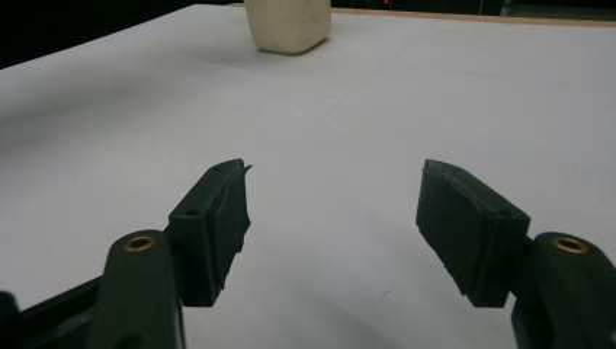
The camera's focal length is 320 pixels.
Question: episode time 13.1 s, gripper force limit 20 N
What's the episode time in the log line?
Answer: The episode time is 13.1 s.

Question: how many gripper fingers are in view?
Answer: Two

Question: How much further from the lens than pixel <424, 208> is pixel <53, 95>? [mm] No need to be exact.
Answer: 262 millimeters

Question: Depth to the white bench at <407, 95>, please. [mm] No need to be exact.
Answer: 265 millimeters

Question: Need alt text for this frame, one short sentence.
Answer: An open two-finger gripper hovers over a white surface with a pale object near the far edge.

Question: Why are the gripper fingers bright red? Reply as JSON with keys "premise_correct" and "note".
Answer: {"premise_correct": false, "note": "The gripper fingers are black or very dark, not bright red."}

